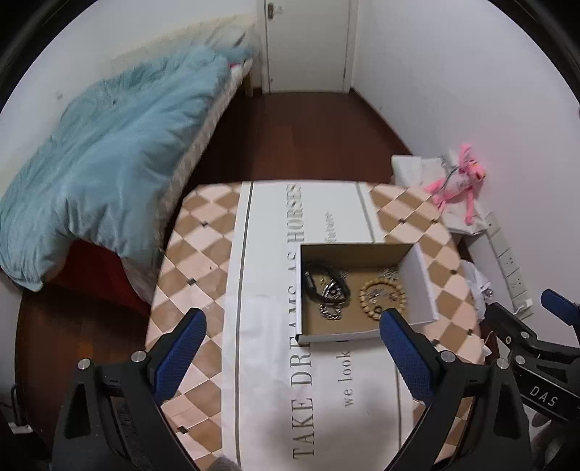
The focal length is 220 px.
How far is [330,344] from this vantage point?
0.950ft

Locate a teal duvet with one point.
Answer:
(108, 145)

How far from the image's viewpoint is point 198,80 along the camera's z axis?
2.183 ft

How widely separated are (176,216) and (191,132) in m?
0.254

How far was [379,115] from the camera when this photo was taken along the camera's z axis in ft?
4.975

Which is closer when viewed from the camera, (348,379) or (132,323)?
(348,379)

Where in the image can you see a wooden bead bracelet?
(383, 294)

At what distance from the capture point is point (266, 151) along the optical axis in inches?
50.81

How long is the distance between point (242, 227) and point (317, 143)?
1.178 m

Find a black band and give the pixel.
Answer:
[319,281]

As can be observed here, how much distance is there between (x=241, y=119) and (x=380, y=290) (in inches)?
68.98

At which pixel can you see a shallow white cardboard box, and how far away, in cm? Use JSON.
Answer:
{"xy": [424, 286], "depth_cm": 26.5}

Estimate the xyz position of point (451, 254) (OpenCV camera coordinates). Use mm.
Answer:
(323, 15, 365)

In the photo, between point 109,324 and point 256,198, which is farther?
point 109,324

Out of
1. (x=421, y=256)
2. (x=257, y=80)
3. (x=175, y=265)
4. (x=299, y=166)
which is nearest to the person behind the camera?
(x=421, y=256)

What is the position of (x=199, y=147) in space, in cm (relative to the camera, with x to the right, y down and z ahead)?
(-29.5, -31.9, 62.2)

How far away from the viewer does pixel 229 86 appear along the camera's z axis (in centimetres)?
95.8

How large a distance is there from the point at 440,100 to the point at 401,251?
1.054 m

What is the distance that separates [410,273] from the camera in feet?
1.009

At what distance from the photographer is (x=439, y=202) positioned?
2.538 feet

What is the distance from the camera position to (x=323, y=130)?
144.8 cm
